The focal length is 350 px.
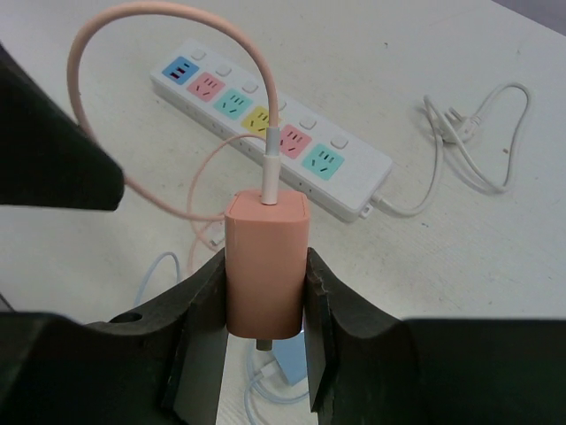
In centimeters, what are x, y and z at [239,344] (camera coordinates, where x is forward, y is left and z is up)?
(32.5, 4.2, -12.0)

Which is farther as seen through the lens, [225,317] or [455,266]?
[455,266]

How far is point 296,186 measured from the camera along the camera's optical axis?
37.8 cm

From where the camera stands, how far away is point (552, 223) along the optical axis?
36.5 centimetres

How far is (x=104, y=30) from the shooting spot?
1.601ft

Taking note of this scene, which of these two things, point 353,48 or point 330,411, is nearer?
point 330,411

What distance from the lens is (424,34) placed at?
0.473 m

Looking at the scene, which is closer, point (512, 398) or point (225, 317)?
point (512, 398)

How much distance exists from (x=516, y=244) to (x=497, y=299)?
0.212 feet

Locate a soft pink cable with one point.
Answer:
[151,10]

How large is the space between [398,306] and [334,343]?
299 mm

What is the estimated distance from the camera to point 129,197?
0.386 metres

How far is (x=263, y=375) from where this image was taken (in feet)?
1.030

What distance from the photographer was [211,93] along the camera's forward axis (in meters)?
0.401

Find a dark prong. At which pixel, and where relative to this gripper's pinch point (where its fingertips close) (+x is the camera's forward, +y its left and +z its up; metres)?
(263, 343), offset (-0.027, 0.001, -0.028)

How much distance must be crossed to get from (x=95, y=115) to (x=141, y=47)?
12.2 centimetres

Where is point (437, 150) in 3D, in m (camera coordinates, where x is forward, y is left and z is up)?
(0.399, -0.178, 0.078)

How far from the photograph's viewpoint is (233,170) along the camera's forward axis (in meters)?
0.397

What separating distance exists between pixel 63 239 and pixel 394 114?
40.6cm

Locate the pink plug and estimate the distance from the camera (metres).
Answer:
(266, 249), 0.107 metres
